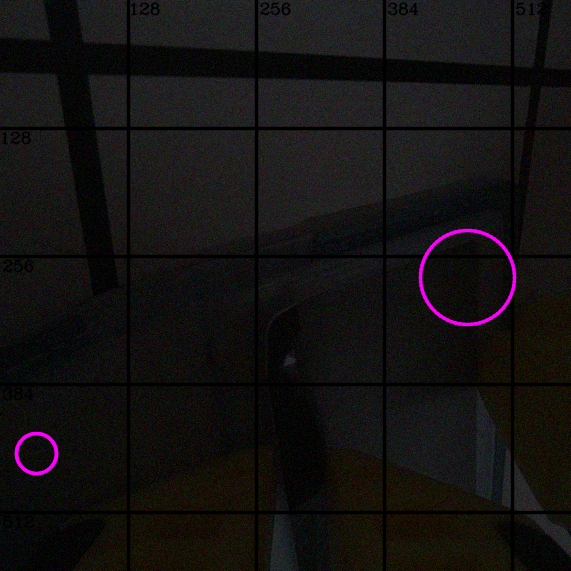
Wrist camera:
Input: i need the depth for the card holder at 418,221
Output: 10.2 cm
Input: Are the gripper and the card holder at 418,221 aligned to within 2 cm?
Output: no
